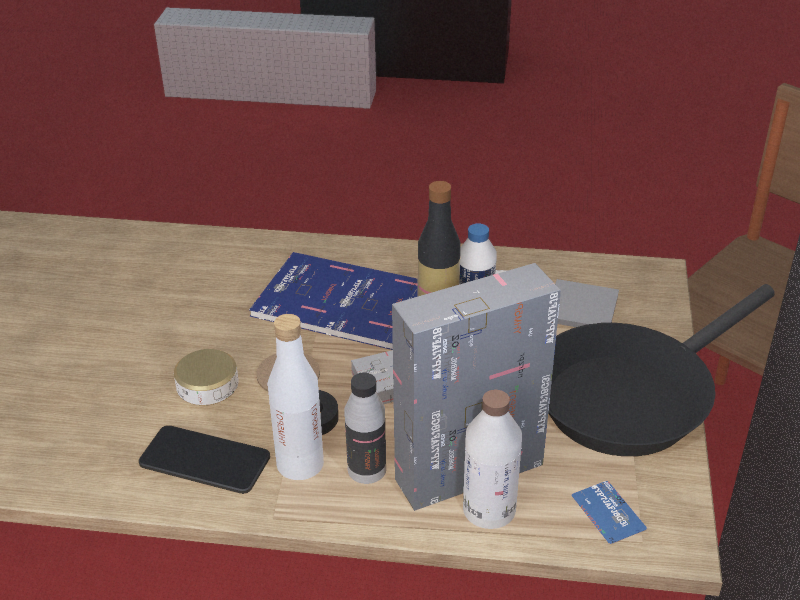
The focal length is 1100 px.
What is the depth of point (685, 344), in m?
1.509
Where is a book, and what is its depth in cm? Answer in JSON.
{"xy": [336, 298], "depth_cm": 164.9}
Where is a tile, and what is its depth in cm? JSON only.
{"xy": [585, 303], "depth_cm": 163.9}
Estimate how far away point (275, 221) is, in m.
3.497
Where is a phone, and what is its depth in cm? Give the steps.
Pixel: (205, 459)
Endpoints: (148, 445), (260, 473)
Size in pixels = √((260 − 148)² + (473 − 445)²) = 115 px
Actual size ≈ 15.6 cm
Depth = focal length × actual size / size in pixels = 1100 × 15.6 / 115 = 149.2 cm
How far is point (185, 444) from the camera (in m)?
1.422
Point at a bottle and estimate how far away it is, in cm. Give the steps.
Pixel: (492, 464)
Endpoints: (465, 458), (519, 460)
Size in pixels = √((519 − 465)² + (460 − 458)²) = 54 px
Actual size ≈ 6.2 cm
Depth = focal length × actual size / size in pixels = 1100 × 6.2 / 54 = 126.3 cm
